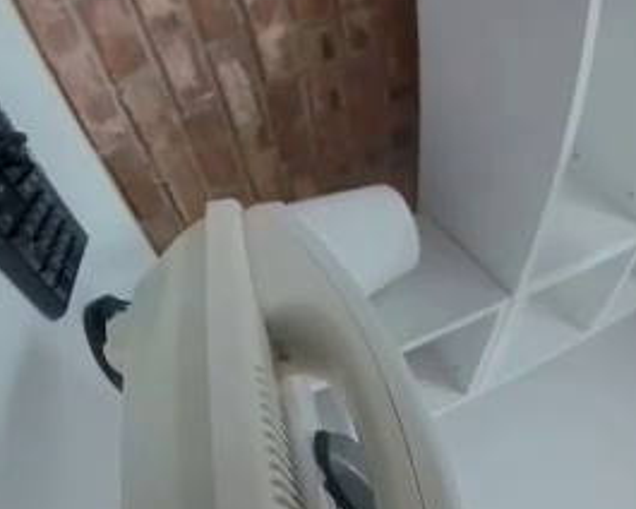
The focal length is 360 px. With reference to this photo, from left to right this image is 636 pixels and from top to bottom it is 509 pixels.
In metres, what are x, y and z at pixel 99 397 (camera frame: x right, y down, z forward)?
(-0.216, 0.128, 0.303)

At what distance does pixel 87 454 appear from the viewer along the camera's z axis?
23.7 centimetres

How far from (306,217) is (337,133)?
0.24 m

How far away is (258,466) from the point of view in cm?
7.9

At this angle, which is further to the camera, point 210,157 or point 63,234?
point 210,157

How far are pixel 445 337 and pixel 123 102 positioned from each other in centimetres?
63.2

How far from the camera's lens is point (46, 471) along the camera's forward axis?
181 millimetres

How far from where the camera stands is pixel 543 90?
34.0cm

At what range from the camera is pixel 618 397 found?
0.89m

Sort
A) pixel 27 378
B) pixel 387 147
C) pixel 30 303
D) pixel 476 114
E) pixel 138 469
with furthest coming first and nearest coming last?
pixel 387 147
pixel 476 114
pixel 30 303
pixel 27 378
pixel 138 469

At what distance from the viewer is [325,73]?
1.736ft

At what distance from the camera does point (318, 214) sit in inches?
15.87

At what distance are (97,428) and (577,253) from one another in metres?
0.65

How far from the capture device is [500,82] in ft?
1.28

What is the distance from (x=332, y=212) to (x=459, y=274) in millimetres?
224

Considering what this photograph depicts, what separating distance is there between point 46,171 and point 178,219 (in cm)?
22.7

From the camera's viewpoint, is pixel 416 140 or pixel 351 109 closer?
pixel 351 109

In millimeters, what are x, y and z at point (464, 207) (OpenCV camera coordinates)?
(207, -73, 530)

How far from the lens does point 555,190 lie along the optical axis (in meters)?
0.37

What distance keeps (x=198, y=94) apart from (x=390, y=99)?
0.939 feet

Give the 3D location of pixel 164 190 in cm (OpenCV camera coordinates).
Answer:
(-21.7, -9.9, 52.1)

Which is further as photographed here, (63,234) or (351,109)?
(351,109)

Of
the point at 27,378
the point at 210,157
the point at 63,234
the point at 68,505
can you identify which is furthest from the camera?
the point at 210,157
